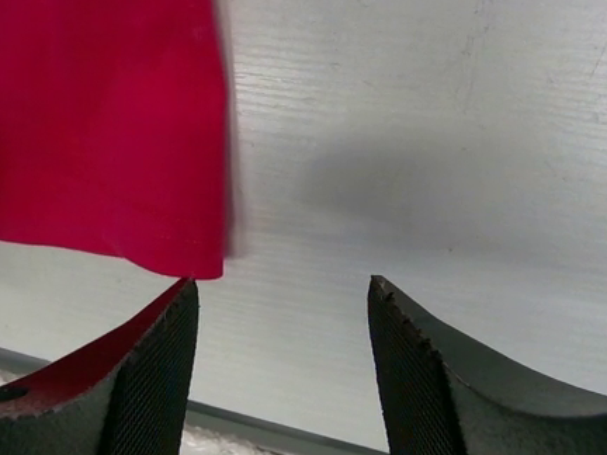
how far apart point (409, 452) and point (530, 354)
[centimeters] I get 10 cm.
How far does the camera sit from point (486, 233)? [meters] It's 0.17 m away.
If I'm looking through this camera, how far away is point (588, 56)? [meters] About 0.14 m from the camera.
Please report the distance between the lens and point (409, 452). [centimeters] Approximately 10 cm.
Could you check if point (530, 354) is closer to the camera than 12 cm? No.
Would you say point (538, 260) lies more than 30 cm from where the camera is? No.
